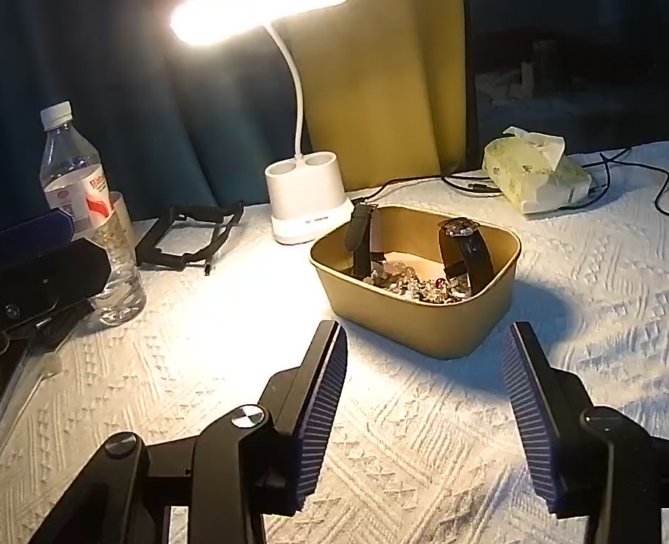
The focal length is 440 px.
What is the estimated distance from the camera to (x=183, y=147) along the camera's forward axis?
58.1 centimetres

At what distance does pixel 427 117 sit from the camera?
1.757 feet

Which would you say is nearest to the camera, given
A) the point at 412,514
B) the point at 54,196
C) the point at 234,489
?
the point at 234,489

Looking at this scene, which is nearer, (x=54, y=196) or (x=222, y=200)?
(x=54, y=196)

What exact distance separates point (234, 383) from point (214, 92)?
1.268ft

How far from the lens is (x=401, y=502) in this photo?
0.223m

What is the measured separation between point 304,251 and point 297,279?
53mm

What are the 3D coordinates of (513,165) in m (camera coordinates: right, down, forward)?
(0.195, -0.116, 0.446)

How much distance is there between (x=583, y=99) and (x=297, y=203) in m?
0.446

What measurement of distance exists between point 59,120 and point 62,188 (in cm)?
6.2

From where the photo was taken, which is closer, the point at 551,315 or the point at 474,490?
the point at 474,490

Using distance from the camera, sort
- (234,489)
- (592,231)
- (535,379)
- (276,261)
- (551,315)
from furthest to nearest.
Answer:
(276,261) → (592,231) → (551,315) → (535,379) → (234,489)

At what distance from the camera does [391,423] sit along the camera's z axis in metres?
0.274

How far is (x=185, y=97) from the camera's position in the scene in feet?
1.791

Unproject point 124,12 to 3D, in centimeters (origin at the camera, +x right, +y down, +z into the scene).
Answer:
(-29.6, -32.0, 45.9)

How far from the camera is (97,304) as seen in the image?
0.418 metres

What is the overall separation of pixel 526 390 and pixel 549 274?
0.306 metres

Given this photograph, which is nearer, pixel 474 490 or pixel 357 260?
pixel 474 490

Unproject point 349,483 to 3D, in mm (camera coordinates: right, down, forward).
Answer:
(4, 126, 242)

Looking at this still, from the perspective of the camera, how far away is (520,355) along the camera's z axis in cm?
10.1

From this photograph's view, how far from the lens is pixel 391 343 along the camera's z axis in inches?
13.32

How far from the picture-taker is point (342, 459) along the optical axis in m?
0.258

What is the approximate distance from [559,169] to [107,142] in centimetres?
62.0
